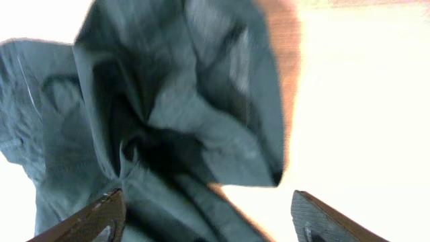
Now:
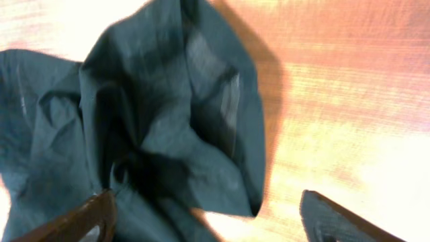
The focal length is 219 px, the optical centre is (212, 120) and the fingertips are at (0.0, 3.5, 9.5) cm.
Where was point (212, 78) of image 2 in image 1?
[217, 39]
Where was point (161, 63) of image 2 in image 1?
[159, 28]
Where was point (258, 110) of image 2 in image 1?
[272, 67]
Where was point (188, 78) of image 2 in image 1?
[191, 43]
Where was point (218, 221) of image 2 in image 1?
[237, 193]
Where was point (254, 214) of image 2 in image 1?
[276, 182]
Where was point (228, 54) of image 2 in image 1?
[231, 6]
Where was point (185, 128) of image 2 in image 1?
[193, 96]
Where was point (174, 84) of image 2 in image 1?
[176, 51]
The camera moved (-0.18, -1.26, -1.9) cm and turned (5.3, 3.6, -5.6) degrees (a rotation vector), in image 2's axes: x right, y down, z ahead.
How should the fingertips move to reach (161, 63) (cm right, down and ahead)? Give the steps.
In image 1: (159, 28)
Lens distortion: small
Corrected for the turn = (159, 28) rotated by (-5.3, -3.6, 5.6) degrees = (154, 45)
Shift in y = 45 - 63 = -18 px
Pixels from centre = 45 - 120 = -75 px
Depth = (focal length * move down - pixels from centre * move ahead) / shift = (219 * (-1.26) - (-75) * (-1.9)) / (-18) = (-275.94 - 142.5) / (-18) = -418.44 / (-18) = 23.2 cm
Right of the camera = (x - centre x) * depth / focal length = (161 - 212) * 23.2 / 219 = -5.4 cm
Down from the camera = (y - centre y) * depth / focal length = (63 - 120) * 23.2 / 219 = -6.0 cm
Offset = (right, down, depth) - fingertips = (-5.4, -6.0, 23.2) - (0.0, 3.5, 9.5) = (-5.4, -9.5, 13.7) cm
Between the fingers? no
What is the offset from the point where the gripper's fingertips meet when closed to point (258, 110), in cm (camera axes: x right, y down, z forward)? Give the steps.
In image 1: (272, 67)
Lens distortion: small
Corrected for the turn = (272, 67) rotated by (-5.3, -3.6, 5.6) degrees = (260, 94)
Shift in y = 94 - 110 = -16 px
Pixels from centre = 94 - 120 = -26 px
Depth = (focal length * move down - pixels from centre * move ahead) / shift = (219 * (-1.26) - (-26) * (-1.9)) / (-16) = (-275.94 - 49.4) / (-16) = -325.34 / (-16) = 20.3 cm
Right of the camera = (x - centre x) * depth / focal length = (258 - 212) * 20.3 / 219 = 4.3 cm
Down from the camera = (y - centre y) * depth / focal length = (110 - 120) * 20.3 / 219 = -0.9 cm
Offset = (right, down, depth) - fingertips = (4.3, -0.9, 20.3) - (0.0, 3.5, 9.5) = (4.3, -4.4, 10.8) cm
Between the fingers? no
